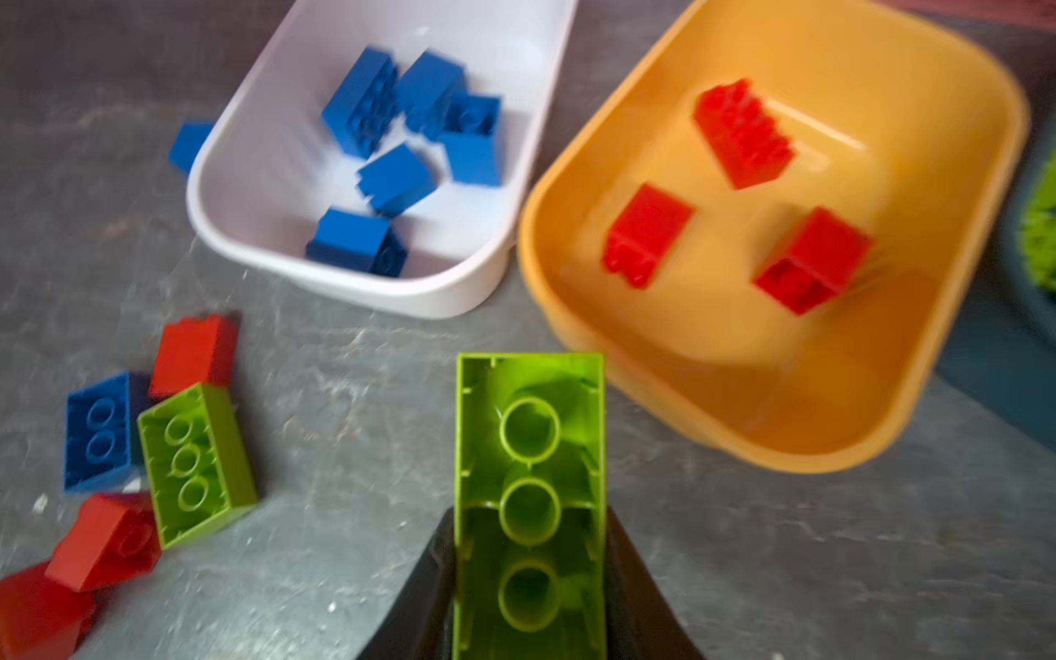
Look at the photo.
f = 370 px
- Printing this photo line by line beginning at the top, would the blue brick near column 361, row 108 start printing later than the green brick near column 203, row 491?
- no
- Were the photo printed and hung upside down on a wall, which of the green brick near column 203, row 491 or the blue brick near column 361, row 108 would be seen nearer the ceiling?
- the green brick
